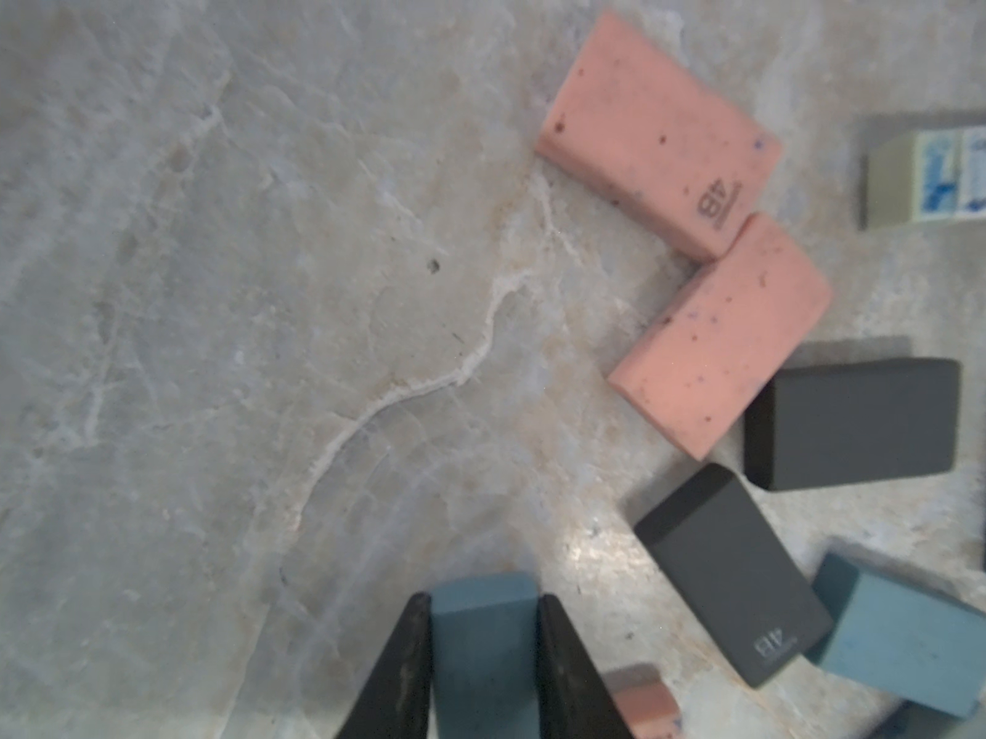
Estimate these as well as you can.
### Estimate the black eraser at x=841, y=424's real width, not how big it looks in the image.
2.5cm or so.

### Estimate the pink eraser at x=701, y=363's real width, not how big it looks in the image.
2.6cm or so.

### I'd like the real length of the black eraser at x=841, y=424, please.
close to 4.6cm

